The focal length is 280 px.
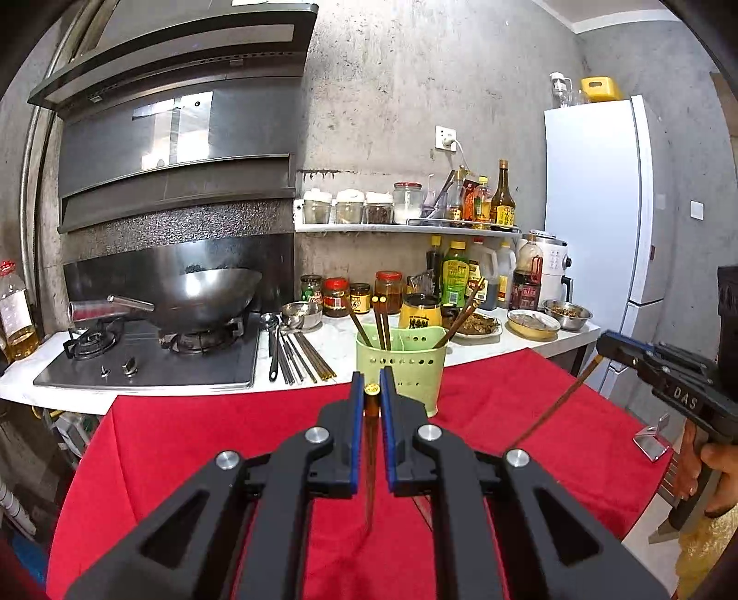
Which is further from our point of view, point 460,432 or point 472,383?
point 472,383

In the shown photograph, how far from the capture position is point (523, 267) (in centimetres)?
89.4

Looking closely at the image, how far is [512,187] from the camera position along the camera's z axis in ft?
3.258

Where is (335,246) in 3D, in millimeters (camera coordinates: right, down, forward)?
(-103, -207, 885)

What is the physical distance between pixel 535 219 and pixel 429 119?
2.148 feet

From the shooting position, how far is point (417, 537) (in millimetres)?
238

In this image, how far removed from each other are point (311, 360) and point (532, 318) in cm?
67.4

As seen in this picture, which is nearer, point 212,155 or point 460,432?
point 460,432

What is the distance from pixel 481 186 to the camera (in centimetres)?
85.6

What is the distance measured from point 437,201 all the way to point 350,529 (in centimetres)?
86.3

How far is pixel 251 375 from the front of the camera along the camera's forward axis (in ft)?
1.746

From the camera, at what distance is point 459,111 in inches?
32.53

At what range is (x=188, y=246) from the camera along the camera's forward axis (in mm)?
737

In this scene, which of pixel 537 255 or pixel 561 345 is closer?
pixel 561 345

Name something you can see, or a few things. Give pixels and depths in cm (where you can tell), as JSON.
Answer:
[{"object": "white desk", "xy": [342, 340], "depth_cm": 72.8}, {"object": "single brown chopstick", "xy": [371, 444]}, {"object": "pale green utensil holder", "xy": [405, 368], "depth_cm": 41.6}, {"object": "red cloth", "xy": [193, 444], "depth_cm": 33.8}, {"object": "dark-handled ladle", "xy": [272, 340], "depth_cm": 69.8}, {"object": "shiny wok", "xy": [207, 295]}]

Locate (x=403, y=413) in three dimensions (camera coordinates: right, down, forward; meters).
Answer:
(0.012, 0.035, 0.093)

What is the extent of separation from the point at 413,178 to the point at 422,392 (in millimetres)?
731

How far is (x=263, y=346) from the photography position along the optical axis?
67.5cm
